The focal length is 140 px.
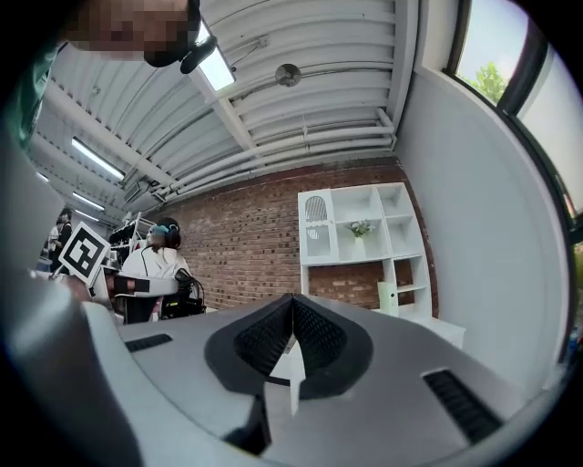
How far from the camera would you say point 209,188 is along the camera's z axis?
2.280 meters

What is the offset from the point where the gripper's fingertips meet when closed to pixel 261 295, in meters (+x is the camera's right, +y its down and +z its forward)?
(-0.332, 0.708, 1.326)

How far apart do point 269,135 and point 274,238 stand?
1.507m

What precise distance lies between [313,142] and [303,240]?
1286mm

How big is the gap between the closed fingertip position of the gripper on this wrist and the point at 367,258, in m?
1.128

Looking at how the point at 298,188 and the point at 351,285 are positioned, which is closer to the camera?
the point at 351,285

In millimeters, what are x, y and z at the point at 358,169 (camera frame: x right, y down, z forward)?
(889, -790, 1658)

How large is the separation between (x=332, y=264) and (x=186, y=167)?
9.796ft

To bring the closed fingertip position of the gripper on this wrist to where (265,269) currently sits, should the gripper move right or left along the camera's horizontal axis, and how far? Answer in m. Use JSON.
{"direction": "left", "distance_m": 0.297}

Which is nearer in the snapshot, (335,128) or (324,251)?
(324,251)

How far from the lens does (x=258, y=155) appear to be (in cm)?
177.6

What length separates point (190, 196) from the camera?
2.428 metres

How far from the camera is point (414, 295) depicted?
98.4cm

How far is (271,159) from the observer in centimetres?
168.9

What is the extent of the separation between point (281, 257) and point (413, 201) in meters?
1.718

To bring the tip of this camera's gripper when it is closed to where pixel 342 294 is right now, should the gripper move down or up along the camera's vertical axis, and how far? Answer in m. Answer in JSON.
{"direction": "down", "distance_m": 0.599}

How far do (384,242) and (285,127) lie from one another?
6.240ft

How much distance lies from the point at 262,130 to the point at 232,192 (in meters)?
1.061

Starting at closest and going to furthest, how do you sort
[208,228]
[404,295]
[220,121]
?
1. [404,295]
2. [220,121]
3. [208,228]

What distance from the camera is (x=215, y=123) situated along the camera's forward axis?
149.2 centimetres

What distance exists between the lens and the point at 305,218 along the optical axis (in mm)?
1225

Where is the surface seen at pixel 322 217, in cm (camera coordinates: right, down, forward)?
(26.4, -9.4, 119.4)

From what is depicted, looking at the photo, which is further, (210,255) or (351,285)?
(210,255)

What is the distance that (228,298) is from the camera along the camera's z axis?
1.517 metres

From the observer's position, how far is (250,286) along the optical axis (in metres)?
1.502

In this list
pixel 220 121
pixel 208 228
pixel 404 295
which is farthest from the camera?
pixel 208 228

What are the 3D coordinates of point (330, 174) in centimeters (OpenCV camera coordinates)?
(50.9, -71.4, 173.5)
